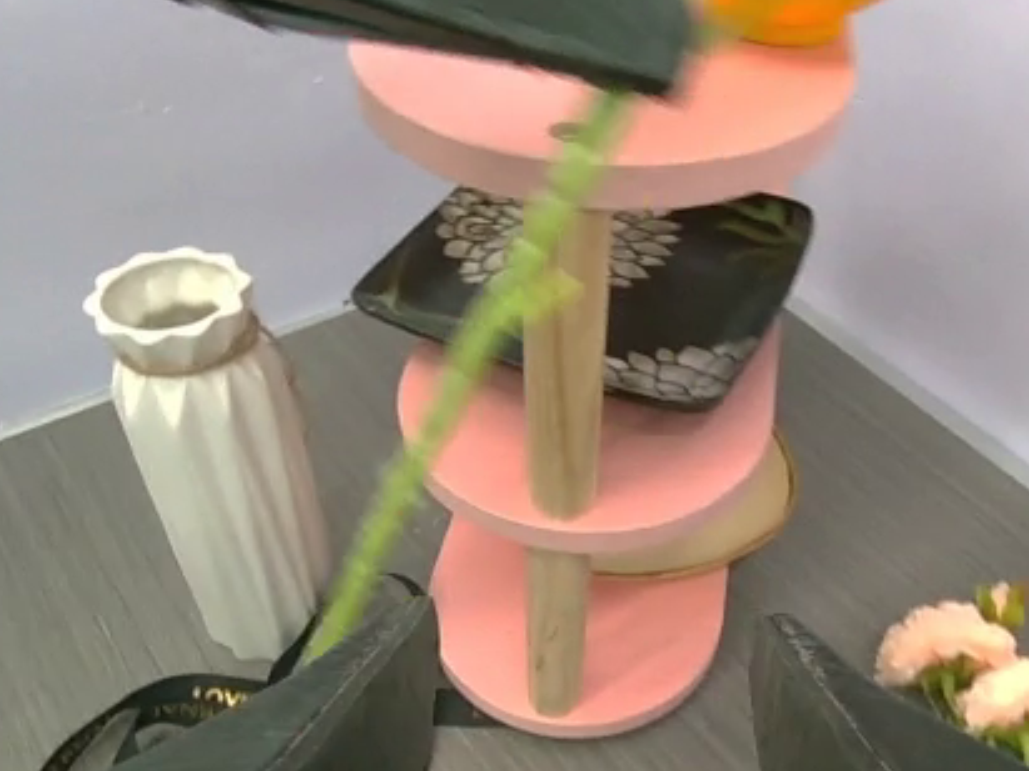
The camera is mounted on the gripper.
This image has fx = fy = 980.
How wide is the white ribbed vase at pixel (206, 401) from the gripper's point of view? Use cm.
~7.9 centimetres
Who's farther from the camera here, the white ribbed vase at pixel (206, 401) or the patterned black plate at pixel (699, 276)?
the patterned black plate
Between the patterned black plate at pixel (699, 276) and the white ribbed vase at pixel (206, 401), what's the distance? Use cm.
~25.1 centimetres
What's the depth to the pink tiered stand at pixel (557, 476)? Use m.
~0.395 metres
